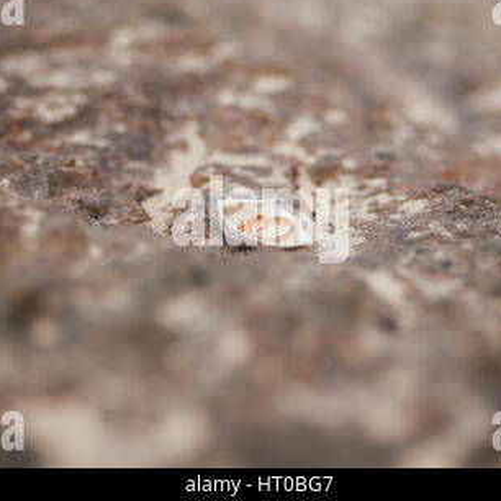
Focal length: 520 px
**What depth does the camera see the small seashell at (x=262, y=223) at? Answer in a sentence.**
The small seashell at (x=262, y=223) appears at a camera distance of 27.0 cm.

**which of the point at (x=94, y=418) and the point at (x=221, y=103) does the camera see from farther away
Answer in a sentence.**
Of the point at (x=94, y=418) and the point at (x=221, y=103), the more remote from the camera is the point at (x=221, y=103).

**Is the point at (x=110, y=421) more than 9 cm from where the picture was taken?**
Yes.

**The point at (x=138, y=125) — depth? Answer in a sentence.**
The point at (x=138, y=125) appears at a camera distance of 34.8 cm.

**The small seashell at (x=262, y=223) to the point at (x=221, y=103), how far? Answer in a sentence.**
Between the small seashell at (x=262, y=223) and the point at (x=221, y=103), the distance is 14.3 cm.

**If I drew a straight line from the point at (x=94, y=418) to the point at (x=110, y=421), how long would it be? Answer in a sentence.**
Measured in 3D, the distance from the point at (x=94, y=418) to the point at (x=110, y=421) is 0.6 cm.

